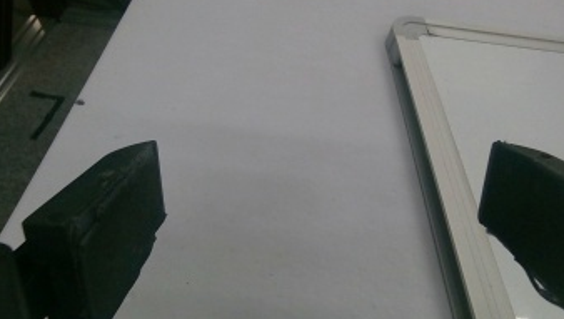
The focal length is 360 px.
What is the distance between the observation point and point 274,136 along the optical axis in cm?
17.9

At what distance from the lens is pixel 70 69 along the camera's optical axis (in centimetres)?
112.9

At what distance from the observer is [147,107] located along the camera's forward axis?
0.179 metres

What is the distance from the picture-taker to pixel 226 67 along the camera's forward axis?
20.5cm

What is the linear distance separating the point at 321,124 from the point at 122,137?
0.317 feet

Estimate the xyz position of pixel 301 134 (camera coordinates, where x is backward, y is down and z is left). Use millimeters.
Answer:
(-183, -13, -10)

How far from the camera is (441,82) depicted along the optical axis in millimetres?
216

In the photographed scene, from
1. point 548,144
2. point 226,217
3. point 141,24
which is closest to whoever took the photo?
point 226,217

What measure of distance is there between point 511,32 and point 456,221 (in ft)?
0.581

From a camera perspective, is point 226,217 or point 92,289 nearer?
point 92,289

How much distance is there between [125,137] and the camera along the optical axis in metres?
0.167

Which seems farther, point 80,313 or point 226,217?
point 226,217

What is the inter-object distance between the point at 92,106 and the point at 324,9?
0.549 feet

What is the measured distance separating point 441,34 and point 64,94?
112.0 cm

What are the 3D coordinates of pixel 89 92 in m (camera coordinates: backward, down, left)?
(-0.181, -0.034, 0.097)

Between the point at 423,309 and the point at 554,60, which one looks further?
the point at 554,60

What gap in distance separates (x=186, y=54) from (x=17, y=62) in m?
1.212

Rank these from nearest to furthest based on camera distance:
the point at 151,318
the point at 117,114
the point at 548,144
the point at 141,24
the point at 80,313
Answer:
the point at 80,313
the point at 151,318
the point at 117,114
the point at 548,144
the point at 141,24

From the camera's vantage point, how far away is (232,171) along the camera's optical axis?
16.4 centimetres

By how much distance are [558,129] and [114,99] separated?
0.244 metres

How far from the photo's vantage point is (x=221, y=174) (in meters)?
0.162

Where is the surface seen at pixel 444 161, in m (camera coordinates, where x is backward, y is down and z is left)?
(-0.169, 0.001, -0.076)

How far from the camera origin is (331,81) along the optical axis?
211 millimetres
